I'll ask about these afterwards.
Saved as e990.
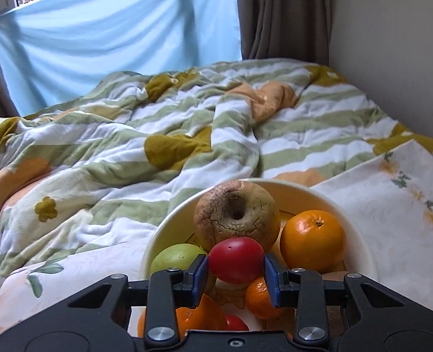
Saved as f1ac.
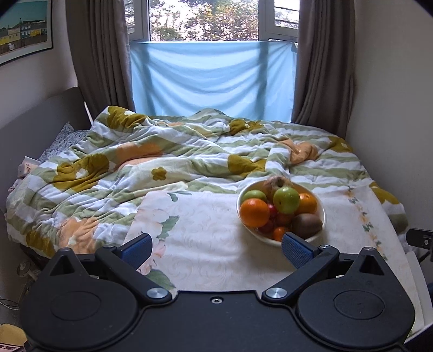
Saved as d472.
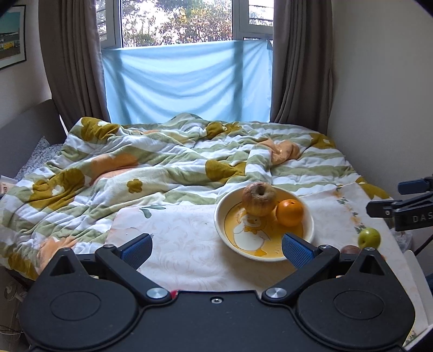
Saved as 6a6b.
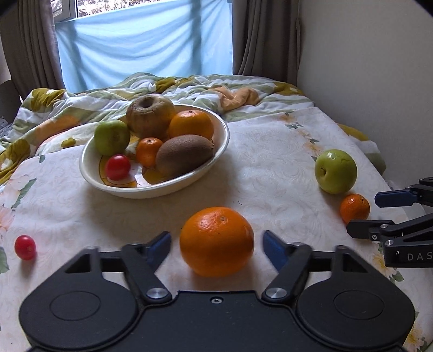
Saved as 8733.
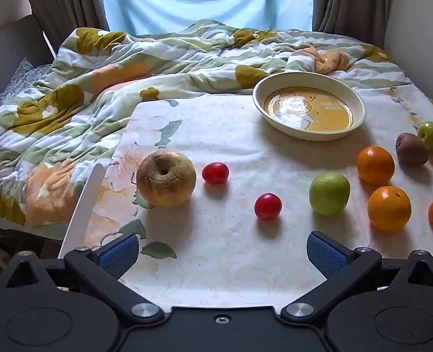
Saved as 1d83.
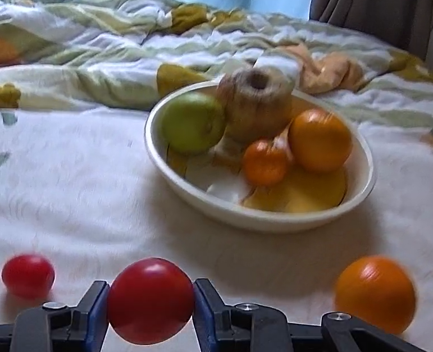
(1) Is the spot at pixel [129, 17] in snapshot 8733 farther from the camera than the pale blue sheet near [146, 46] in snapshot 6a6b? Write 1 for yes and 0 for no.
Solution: 1
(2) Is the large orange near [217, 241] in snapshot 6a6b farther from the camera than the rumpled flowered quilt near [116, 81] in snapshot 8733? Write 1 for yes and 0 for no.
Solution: 0
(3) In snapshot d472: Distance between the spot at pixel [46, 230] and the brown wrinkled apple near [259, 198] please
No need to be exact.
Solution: approximately 32 inches
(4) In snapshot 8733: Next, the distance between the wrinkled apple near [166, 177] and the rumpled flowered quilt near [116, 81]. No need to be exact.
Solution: approximately 31 inches
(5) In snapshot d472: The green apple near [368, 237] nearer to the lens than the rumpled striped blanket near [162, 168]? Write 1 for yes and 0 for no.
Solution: 1
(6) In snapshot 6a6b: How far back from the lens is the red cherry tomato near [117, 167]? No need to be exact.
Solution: approximately 8 inches
